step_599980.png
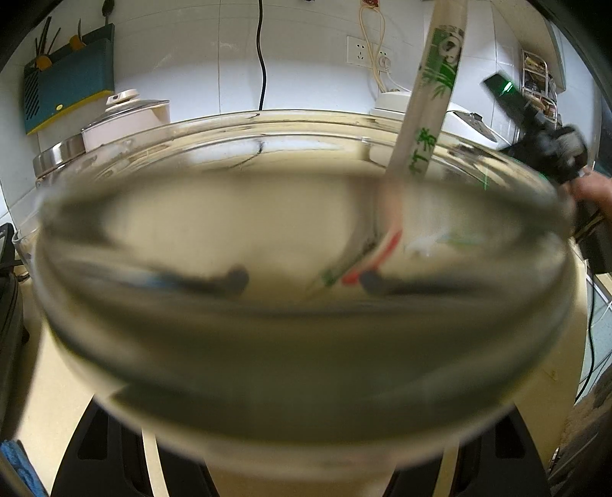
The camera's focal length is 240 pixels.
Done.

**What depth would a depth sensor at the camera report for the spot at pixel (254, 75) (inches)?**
15.7in

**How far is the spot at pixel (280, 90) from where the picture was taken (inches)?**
17.5in

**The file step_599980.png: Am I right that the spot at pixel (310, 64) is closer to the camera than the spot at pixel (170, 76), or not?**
no

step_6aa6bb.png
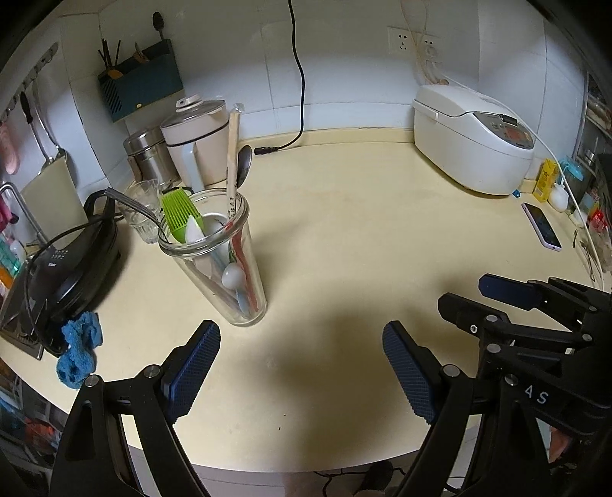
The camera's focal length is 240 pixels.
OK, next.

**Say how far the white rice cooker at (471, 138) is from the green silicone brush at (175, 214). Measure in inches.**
19.8in

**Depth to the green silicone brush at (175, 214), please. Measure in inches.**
7.2in

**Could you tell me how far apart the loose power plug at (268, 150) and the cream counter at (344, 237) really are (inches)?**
15.7in

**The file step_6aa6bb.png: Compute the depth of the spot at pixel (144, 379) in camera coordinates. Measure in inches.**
2.5in

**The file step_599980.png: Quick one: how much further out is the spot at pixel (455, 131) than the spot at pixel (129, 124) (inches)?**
4.3in

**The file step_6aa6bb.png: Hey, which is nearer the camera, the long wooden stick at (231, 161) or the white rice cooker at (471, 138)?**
the long wooden stick

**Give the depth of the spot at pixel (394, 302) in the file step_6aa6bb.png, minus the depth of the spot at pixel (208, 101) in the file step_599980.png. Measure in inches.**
-4.5in

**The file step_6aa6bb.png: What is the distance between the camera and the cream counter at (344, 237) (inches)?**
14.5in

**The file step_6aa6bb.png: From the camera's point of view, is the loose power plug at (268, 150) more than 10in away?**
yes

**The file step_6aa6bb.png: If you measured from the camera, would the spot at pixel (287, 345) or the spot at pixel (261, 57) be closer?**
the spot at pixel (287, 345)

